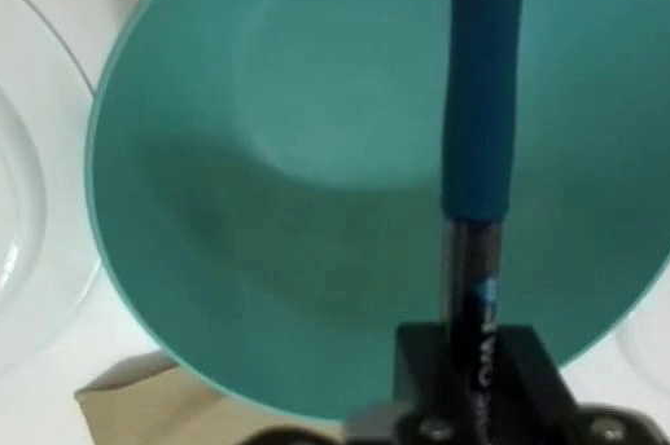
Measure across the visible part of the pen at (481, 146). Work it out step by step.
Actual span ~ 1.0 cm
Opposite edges: (443, 144), (512, 148)
Span in pixels = sqrt((512 - 443)**2 + (148 - 144)**2) = 69 px
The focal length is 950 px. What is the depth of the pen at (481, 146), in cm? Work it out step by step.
Depth = focal length * actual span / span in pixels = 950 * 1.0 / 69 = 13.8 cm
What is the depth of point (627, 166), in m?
0.282
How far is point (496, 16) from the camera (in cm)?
13.8
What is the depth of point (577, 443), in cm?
12.5
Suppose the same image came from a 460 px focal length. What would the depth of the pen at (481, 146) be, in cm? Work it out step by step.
Depth = focal length * actual span / span in pixels = 460 * 1.0 / 69 = 6.7 cm
